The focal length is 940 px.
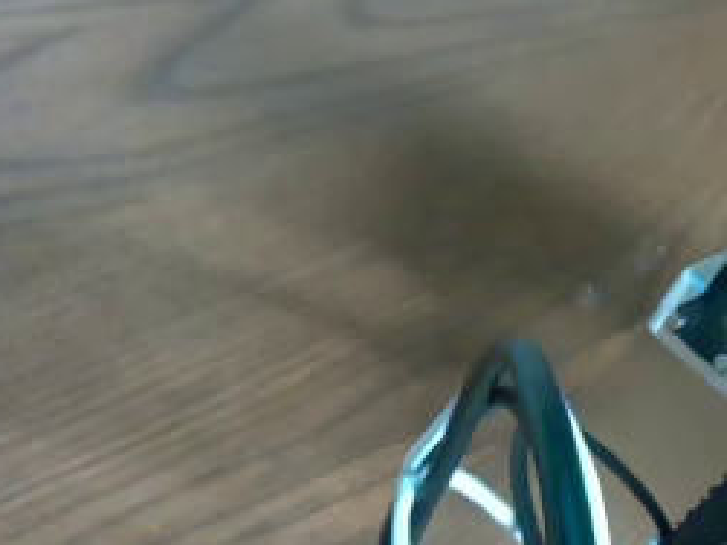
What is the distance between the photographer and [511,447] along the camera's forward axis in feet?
1.542

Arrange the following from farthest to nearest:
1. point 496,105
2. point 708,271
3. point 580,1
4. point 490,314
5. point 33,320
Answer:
point 580,1
point 496,105
point 490,314
point 33,320
point 708,271

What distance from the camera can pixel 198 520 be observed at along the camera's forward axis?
416mm

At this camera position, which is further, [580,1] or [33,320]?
[580,1]

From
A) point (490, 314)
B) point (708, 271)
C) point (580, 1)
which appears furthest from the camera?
point (580, 1)

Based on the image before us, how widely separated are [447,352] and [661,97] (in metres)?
0.277

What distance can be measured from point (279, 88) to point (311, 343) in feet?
0.491

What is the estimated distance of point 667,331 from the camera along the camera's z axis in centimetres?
27.2

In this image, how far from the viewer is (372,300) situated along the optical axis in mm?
491

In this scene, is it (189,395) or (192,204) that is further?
(192,204)

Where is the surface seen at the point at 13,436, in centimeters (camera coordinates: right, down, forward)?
(-13.4, 6.5, 41.3)

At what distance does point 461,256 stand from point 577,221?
8.7 centimetres

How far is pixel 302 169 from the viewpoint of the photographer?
0.515 m

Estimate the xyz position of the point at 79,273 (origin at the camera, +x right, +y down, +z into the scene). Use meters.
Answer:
(-0.120, 0.001, 0.453)

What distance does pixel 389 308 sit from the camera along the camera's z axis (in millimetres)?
492

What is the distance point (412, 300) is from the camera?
19.60 inches

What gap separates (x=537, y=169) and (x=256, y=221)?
0.581 feet

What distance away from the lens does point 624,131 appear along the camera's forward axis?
61.0 centimetres

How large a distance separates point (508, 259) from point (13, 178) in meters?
0.243

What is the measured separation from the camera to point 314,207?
19.97 inches

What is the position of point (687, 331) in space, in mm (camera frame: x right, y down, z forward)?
(95, 17, 266)

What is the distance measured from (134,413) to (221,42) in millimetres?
213

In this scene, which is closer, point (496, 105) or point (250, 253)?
point (250, 253)
